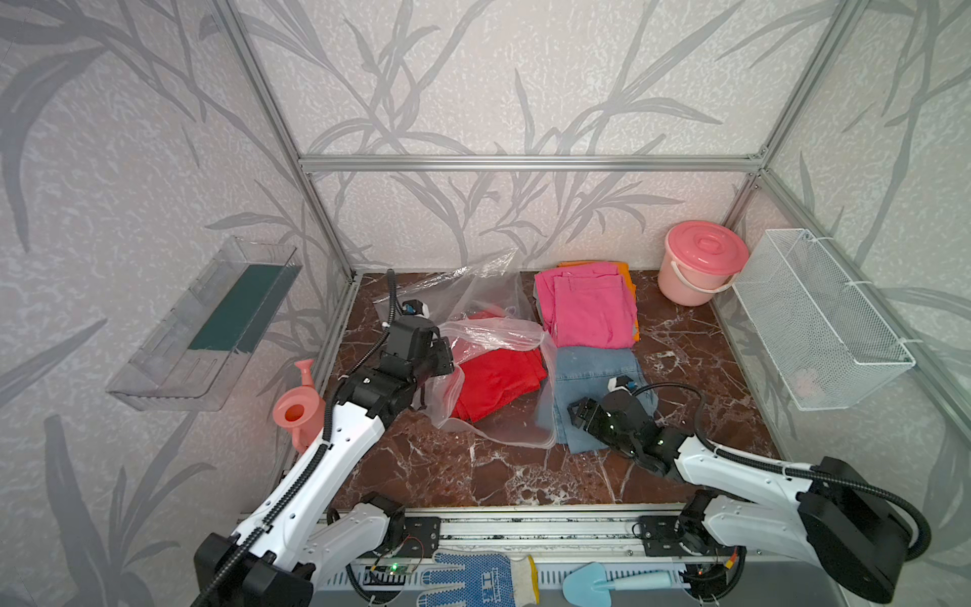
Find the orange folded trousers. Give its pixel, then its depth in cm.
(627, 279), 115.2 cm
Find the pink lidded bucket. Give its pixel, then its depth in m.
(686, 277), 1.023 m
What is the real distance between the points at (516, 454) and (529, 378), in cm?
17.8
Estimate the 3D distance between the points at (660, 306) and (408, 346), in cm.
86.1
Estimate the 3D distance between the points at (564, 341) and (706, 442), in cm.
45.1
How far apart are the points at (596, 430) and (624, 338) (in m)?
0.308
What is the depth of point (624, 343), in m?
1.010
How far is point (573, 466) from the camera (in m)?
0.844
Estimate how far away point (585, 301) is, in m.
1.032
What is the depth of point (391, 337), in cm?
56.0
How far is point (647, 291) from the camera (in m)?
1.191
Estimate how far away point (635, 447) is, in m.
0.651
